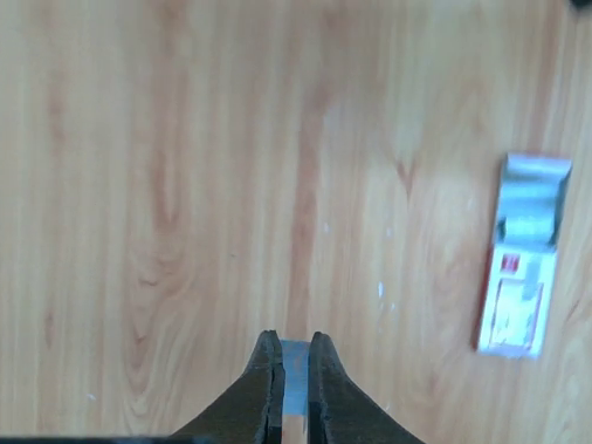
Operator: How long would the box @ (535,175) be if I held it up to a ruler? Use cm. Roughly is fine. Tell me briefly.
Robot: Probably 12 cm.
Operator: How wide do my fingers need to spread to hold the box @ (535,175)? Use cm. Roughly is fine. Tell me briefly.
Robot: 4 cm wide.
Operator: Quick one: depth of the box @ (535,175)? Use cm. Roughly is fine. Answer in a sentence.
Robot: It's roughly 31 cm from the lens.
